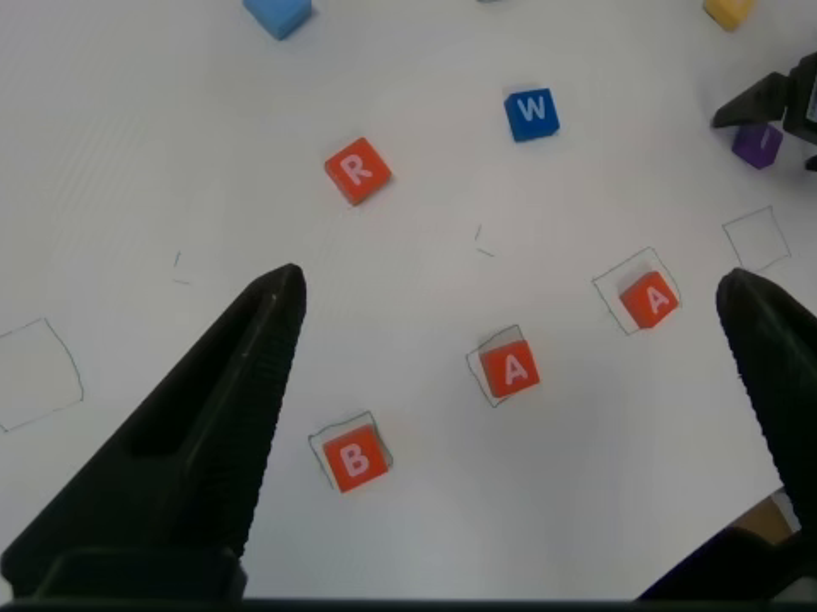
Question: Would a 1 centimeter slot accommodate the block at [359, 172] widthwise?
Answer: No.

Question: Give the depth of the block at [359, 172] relative to the camera. Tell me briefly.
Answer: Approximately 33.6 centimeters.

